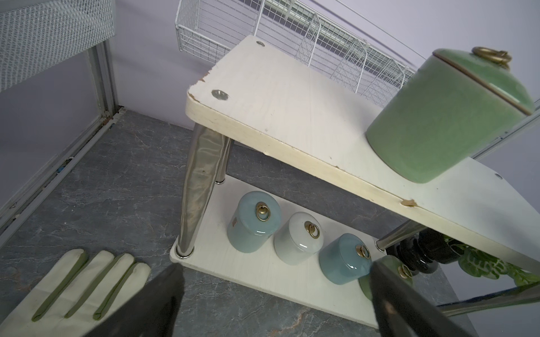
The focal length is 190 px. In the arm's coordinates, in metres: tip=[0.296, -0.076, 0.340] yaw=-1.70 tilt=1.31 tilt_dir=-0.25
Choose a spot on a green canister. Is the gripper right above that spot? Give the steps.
Green canister: pixel (462, 101)
Going straight down, the gripper lands: below the picture
Gap right in the picture ≈ 0.106 m
Gap up in the picture ≈ 0.092 m
Picture right, in the arm's axes = (cos(yaw), sin(yaw)) = (cos(-1.70), sin(-1.70)) = (-0.129, -0.992)
Picture up, in the arm's axes = (-sin(yaw), cos(yaw)) = (0.992, -0.129)
Move = gap right * picture right + gap up * picture up = 0.106 * (-0.129, -0.992) + 0.092 * (0.992, -0.129) = (0.078, -0.117) m
Goal = tip + move = (0.296, -0.076) + (0.078, -0.117) = (0.374, -0.193) m
Length of the move = sqrt(0.078^2 + (-0.117)^2) = 0.141 m
Lined up (within 0.02 m)? 0.141 >= 0.02, so no
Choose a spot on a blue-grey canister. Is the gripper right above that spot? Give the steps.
Blue-grey canister: pixel (256, 221)
Going straight down, the gripper lands: below the picture
Gap right in the picture ≈ 0.046 m
Gap up in the picture ≈ 0.133 m
Picture right, in the arm's axes = (cos(yaw), sin(yaw)) = (cos(-1.70), sin(-1.70)) = (-0.129, -0.992)
Picture up, in the arm's axes = (-sin(yaw), cos(yaw)) = (0.992, -0.129)
Move = gap right * picture right + gap up * picture up = 0.046 * (-0.129, -0.992) + 0.133 * (0.992, -0.129) = (0.126, -0.063) m
Goal = tip + move = (0.296, -0.076) + (0.126, -0.063) = (0.422, -0.139) m
Length of the move = sqrt(0.126^2 + (-0.063)^2) = 0.141 m
Lined up (within 0.02 m)? 0.141 >= 0.02, so no
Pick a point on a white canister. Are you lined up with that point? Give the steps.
White canister: pixel (299, 239)
Going straight down, the gripper lands: below the picture
Gap right in the picture ≈ 0.130 m
Gap up in the picture ≈ 0.125 m
Picture right, in the arm's axes = (cos(yaw), sin(yaw)) = (cos(-1.70), sin(-1.70)) = (-0.129, -0.992)
Picture up, in the arm's axes = (-sin(yaw), cos(yaw)) = (0.992, -0.129)
Move = gap right * picture right + gap up * picture up = 0.130 * (-0.129, -0.992) + 0.125 * (0.992, -0.129) = (0.107, -0.145) m
Goal = tip + move = (0.296, -0.076) + (0.107, -0.145) = (0.403, -0.221) m
Length of the move = sqrt(0.107^2 + (-0.145)^2) = 0.180 m
Lined up (within 0.02 m)? 0.180 >= 0.02, so no
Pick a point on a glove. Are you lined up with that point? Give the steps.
Glove: pixel (83, 289)
Going straight down, the gripper lands: below the picture
Gap right in the picture ≈ -0.169 m
Gap up in the picture ≈ 0.053 m
Picture right, in the arm's axes = (cos(yaw), sin(yaw)) = (cos(-1.70), sin(-1.70)) = (-0.129, -0.992)
Picture up, in the arm's axes = (-sin(yaw), cos(yaw)) = (0.992, -0.129)
Move = gap right * picture right + gap up * picture up = -0.169 * (-0.129, -0.992) + 0.053 * (0.992, -0.129) = (0.074, 0.161) m
Goal = tip + move = (0.296, -0.076) + (0.074, 0.161) = (0.370, 0.085) m
Length of the move = sqrt(0.074^2 + 0.161^2) = 0.177 m
Lined up (within 0.02 m)? 0.177 >= 0.02, so no
